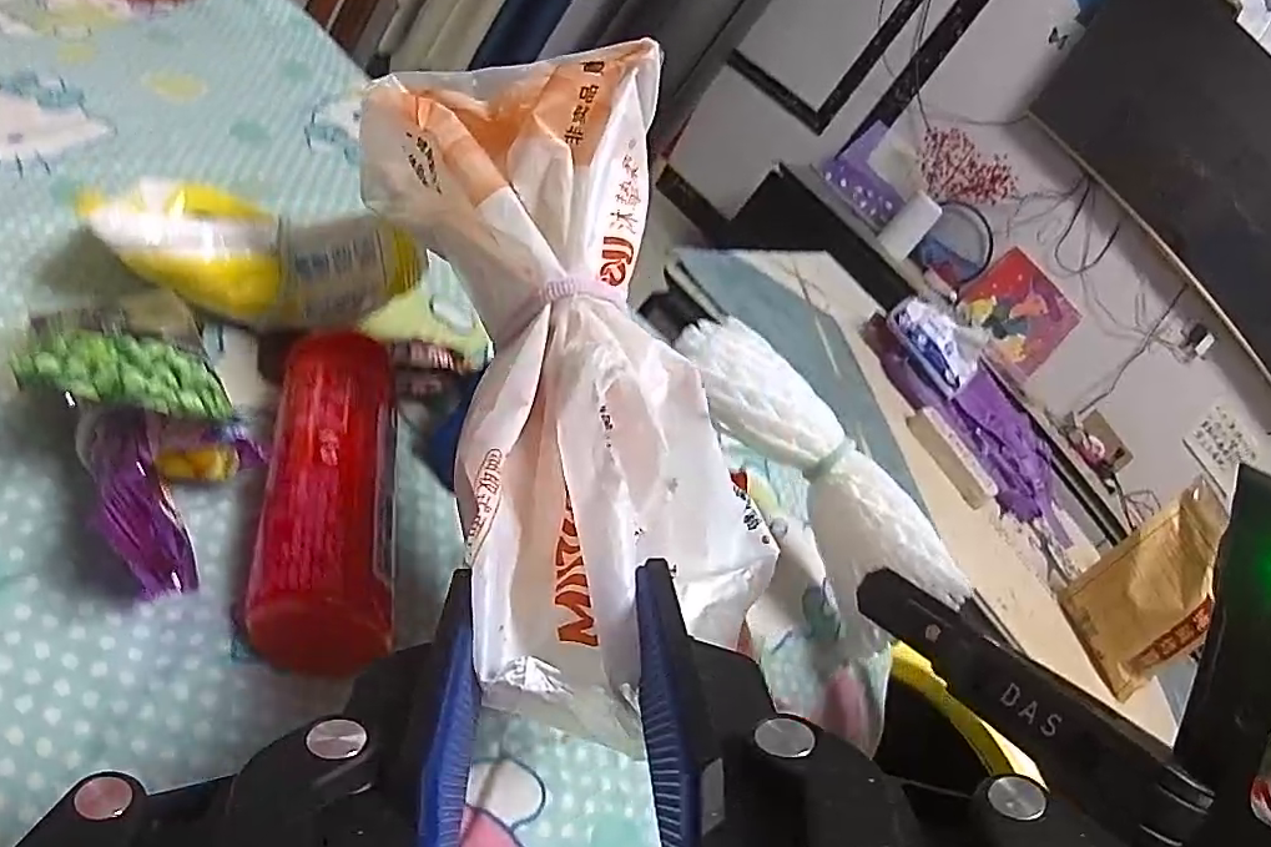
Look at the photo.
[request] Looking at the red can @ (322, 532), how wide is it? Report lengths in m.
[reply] 0.031 m
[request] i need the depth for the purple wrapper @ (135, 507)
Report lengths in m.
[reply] 0.124 m
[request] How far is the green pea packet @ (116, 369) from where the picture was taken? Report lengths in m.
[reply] 0.140 m
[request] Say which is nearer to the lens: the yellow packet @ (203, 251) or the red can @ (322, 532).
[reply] The red can
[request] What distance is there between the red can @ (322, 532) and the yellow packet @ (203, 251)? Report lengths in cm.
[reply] 9.7 cm
